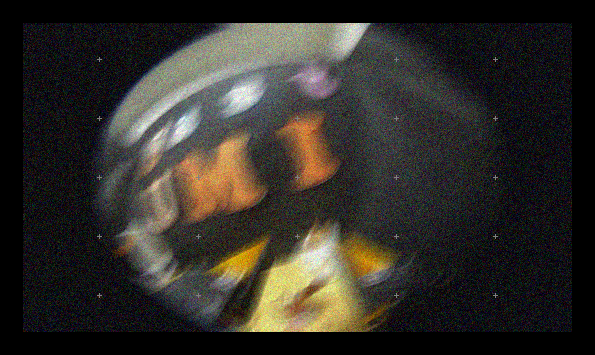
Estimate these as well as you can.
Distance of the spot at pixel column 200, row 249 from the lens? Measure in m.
0.437 m
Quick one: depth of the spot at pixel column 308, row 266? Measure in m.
0.341 m
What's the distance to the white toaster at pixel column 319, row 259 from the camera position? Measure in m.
0.337 m
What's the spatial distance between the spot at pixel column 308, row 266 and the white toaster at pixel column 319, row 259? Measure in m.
0.049 m
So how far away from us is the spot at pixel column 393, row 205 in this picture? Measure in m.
0.524 m
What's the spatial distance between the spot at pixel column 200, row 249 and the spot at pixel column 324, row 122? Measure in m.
0.871 m
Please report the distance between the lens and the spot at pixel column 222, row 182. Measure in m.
0.467 m
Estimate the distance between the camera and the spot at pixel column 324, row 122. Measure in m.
0.546 m
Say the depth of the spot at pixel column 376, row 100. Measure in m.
0.576 m
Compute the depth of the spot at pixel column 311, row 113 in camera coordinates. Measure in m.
0.542 m
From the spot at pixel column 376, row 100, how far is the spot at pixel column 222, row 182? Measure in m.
0.923 m
